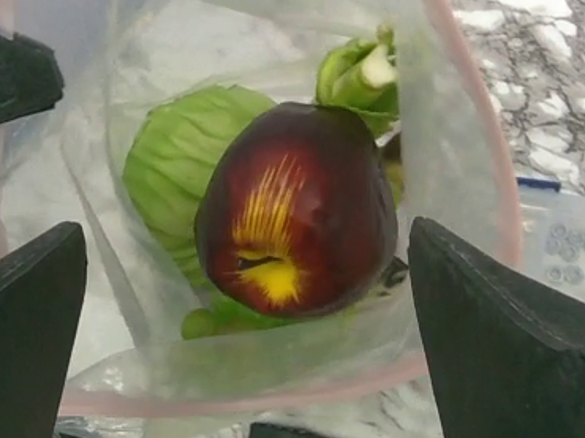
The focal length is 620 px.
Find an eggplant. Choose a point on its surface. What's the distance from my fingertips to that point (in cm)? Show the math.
Where the fingertips would meet: pixel (246, 235), depth ≈ 14.9 cm
Eggplant: pixel (298, 212), depth ≈ 19.7 cm
Ahead = object depth − fingertip depth = 19.7 − 14.9 = 4.8 cm
Right of the fingertips ≈ 1.4 cm
Down from the fingertips ≈ -0.1 cm
Distance = √(ahead² + right² + down²) = √(4.8² + 1.4² + (-0.1)²) = 5.0 cm
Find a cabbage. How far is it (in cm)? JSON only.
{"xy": [176, 158], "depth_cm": 27.2}
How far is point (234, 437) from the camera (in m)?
0.412
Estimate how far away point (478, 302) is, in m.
0.100
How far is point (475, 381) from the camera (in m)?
0.102
